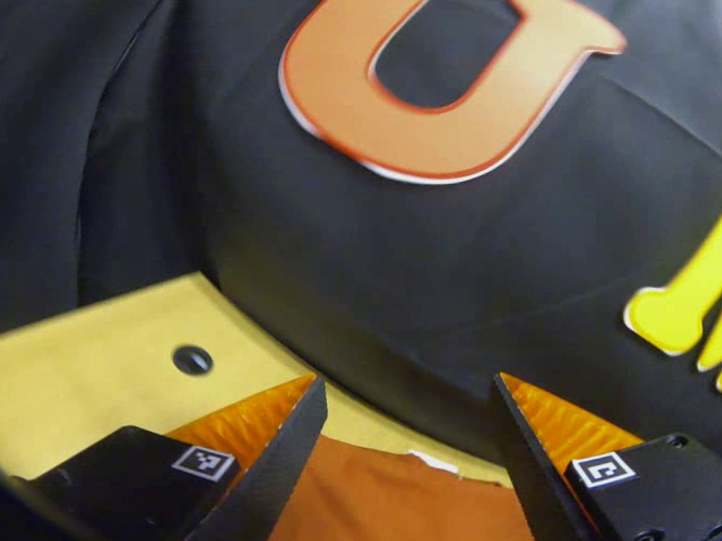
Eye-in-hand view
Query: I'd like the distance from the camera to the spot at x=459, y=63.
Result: 273 millimetres.
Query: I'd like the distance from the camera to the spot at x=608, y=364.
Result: 297 millimetres.
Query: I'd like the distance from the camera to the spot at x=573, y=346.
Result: 307 millimetres.
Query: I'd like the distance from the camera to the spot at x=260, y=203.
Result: 399 millimetres.
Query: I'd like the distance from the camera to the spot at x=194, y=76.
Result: 373 millimetres.
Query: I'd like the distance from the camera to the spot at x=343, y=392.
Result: 504 millimetres.
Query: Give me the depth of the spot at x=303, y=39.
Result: 317 millimetres.
